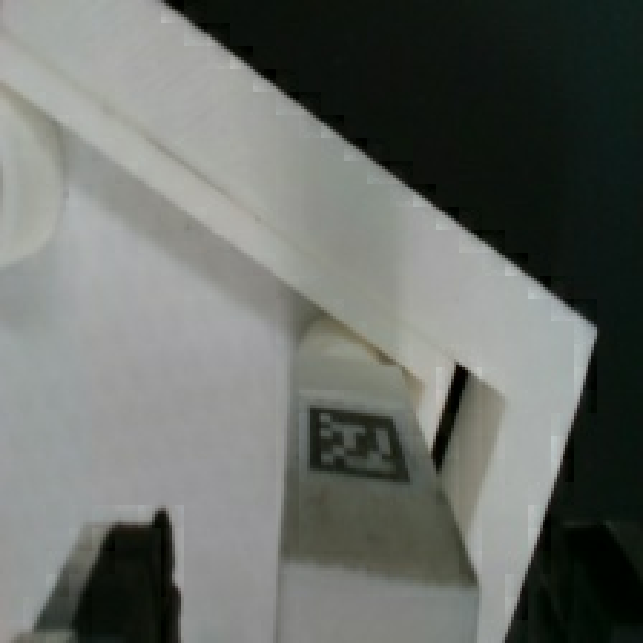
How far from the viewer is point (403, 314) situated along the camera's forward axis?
0.422ft

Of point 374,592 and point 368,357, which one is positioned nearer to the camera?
point 374,592

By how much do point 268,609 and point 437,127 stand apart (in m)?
0.115

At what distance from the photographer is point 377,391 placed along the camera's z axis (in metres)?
0.117

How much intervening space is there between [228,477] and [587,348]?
118mm

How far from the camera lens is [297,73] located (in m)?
0.148

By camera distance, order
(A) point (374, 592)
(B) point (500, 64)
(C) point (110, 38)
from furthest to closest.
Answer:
(B) point (500, 64), (C) point (110, 38), (A) point (374, 592)

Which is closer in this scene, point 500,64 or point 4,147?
point 4,147

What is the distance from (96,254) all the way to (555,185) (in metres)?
0.155

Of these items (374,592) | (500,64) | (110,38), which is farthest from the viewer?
(500,64)

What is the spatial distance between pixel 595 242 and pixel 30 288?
193mm

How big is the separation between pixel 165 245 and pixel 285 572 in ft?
0.343

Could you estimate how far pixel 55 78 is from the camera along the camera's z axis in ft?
0.400

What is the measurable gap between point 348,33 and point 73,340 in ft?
0.364

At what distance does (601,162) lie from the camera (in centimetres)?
15.1

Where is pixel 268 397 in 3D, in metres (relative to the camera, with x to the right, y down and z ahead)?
(-0.020, 0.016, 0.160)

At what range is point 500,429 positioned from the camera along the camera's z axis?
0.132m

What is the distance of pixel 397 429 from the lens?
10.3cm

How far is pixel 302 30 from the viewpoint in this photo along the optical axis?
14.6 centimetres

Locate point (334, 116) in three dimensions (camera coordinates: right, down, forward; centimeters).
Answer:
(0.3, -3.7, 14.9)

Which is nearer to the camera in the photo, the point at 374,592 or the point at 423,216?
the point at 374,592

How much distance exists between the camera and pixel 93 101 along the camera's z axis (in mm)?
122

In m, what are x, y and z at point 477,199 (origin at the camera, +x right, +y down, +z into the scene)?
(0.051, -0.022, 0.153)
